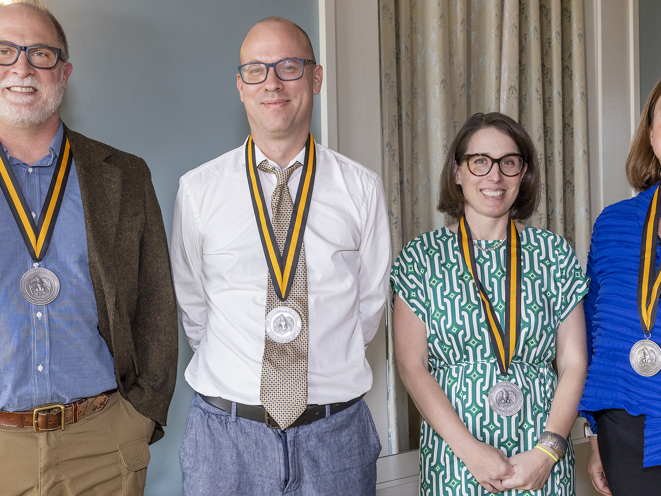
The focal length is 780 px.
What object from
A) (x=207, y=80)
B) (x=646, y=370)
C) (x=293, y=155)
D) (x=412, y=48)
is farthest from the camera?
(x=412, y=48)

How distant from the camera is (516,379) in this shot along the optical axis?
6.57ft

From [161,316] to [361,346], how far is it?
539 mm

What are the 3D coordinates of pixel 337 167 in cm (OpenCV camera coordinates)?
(2, -22, 214)

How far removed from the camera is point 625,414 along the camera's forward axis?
5.95 ft

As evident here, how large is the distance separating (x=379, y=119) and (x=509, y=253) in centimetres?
130

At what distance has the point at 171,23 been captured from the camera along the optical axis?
9.18ft

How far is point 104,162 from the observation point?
2022mm

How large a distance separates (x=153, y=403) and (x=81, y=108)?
1160mm

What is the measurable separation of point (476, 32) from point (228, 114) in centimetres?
138

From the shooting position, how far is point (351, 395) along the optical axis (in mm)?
1997

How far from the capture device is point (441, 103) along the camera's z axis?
11.2ft

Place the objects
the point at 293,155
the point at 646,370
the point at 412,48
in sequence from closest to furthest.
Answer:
the point at 646,370 < the point at 293,155 < the point at 412,48

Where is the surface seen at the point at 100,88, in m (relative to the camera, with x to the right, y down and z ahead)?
(-0.78, -0.54, 2.69)

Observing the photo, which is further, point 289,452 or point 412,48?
point 412,48

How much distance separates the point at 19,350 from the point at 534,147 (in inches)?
55.5

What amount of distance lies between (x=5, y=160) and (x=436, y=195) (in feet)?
6.69

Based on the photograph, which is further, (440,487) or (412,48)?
(412,48)

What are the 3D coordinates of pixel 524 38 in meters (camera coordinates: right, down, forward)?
(0.92, -0.99, 3.77)

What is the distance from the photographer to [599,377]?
73.9 inches

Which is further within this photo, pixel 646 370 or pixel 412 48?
pixel 412 48

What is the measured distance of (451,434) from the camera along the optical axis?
77.1 inches

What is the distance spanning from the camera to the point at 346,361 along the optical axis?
2023 millimetres
